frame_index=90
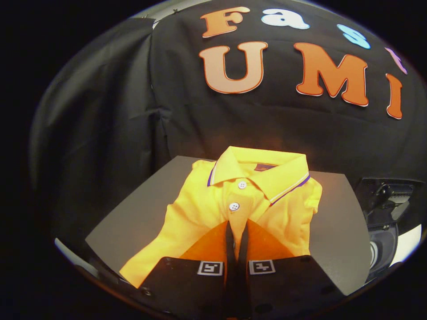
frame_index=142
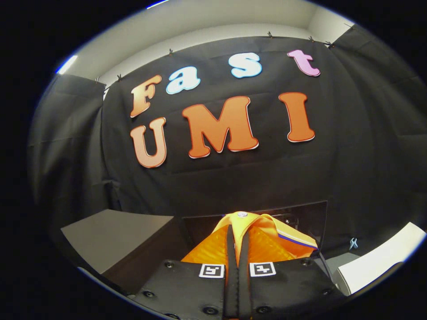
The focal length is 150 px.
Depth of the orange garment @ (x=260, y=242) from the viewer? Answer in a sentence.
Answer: It's 93 mm away.
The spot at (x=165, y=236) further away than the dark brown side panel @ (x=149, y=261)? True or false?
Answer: True.
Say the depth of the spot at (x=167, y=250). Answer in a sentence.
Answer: I'd say 333 mm.
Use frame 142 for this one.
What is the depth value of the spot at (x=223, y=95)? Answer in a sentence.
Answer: It's roughly 742 mm from the lens.
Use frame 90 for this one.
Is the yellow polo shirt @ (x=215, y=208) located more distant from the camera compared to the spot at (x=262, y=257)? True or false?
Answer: True.
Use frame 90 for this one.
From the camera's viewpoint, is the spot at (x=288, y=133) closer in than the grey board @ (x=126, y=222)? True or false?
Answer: False.
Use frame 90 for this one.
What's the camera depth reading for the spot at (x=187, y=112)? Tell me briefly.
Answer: Roughly 788 mm from the viewpoint.
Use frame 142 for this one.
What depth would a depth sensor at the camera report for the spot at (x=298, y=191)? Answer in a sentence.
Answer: The spot at (x=298, y=191) sits about 666 mm away.
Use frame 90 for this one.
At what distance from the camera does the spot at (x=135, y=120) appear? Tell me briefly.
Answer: Estimated at 694 mm.
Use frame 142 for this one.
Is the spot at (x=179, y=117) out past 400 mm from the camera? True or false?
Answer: True.
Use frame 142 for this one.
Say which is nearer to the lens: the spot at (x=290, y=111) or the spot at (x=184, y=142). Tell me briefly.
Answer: Going with the spot at (x=290, y=111).
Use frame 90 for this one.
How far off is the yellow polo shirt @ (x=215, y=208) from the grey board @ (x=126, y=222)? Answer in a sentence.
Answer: They're about 178 mm apart.
